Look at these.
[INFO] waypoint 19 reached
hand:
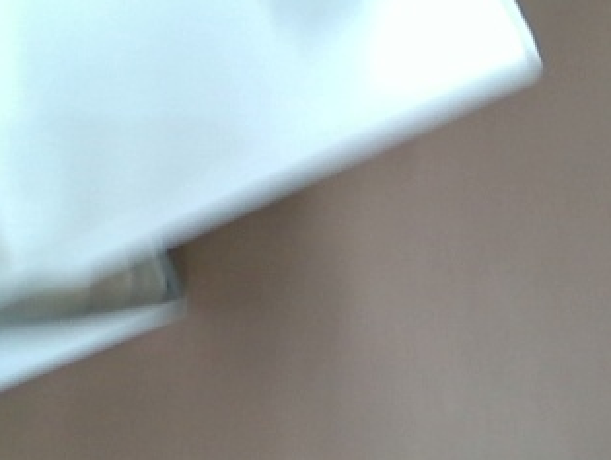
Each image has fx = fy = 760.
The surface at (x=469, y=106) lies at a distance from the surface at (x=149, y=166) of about 10.5 inches.
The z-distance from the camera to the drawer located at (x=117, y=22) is 12.3 inches.
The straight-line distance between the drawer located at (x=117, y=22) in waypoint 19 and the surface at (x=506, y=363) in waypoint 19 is 12.7 inches.
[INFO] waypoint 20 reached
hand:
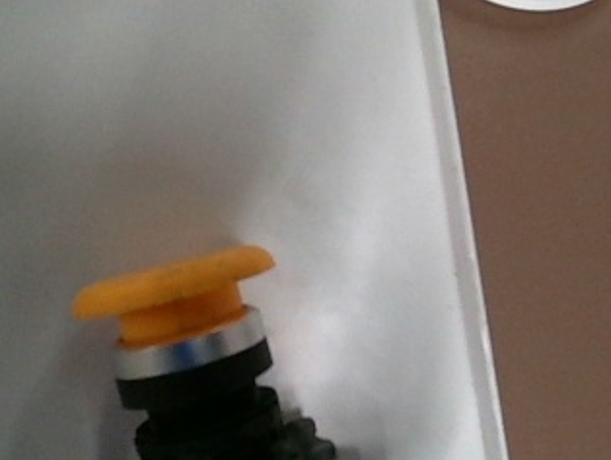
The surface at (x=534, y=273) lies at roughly 15.3 inches from the camera.
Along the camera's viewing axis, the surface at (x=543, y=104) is 15.7 inches out.
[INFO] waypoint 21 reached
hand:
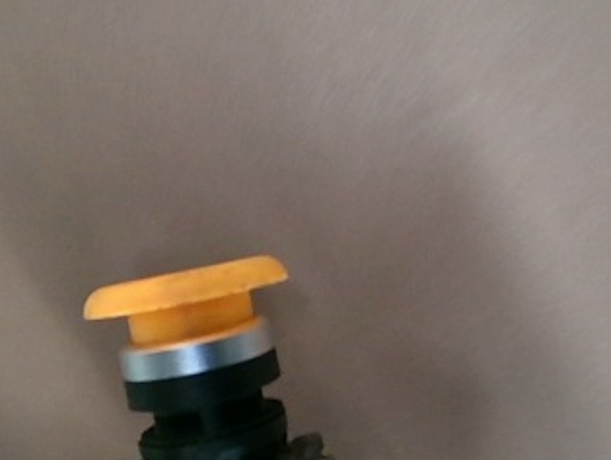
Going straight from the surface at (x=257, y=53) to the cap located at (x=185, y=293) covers 2.7 inches.
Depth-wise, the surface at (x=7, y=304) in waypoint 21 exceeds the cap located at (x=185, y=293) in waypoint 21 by 2.1 inches.
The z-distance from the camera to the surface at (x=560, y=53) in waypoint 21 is 7.0 inches.
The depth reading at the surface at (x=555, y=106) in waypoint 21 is 7.0 inches.
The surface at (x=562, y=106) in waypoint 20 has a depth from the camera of 15.7 inches.
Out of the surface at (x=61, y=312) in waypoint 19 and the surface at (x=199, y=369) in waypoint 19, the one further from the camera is the surface at (x=199, y=369) in waypoint 19.
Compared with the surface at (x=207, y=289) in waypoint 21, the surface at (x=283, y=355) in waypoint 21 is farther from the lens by 1.8 inches.
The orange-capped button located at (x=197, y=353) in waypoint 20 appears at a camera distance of 5.4 inches.
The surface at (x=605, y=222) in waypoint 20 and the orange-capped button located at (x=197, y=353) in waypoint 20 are 12.4 inches apart.
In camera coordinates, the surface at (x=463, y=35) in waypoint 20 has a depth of 15.5 inches.
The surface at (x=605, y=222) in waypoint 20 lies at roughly 15.6 inches from the camera.
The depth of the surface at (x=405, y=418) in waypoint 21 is 7.4 inches.
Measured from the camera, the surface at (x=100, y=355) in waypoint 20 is 6.2 inches away.
